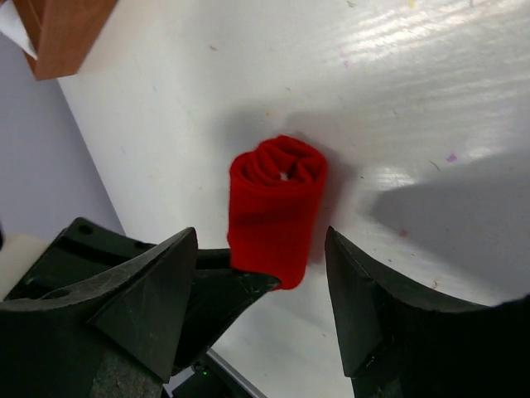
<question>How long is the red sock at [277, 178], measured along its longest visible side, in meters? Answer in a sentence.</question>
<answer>Measured end to end, the red sock at [277, 178] is approximately 0.074 m.</answer>
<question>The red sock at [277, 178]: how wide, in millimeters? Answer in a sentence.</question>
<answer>The physical width of the red sock at [277, 178] comes out to 42 mm.</answer>
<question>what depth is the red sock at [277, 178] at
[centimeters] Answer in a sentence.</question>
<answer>In camera coordinates, the red sock at [277, 178] has a depth of 15.4 cm.</answer>
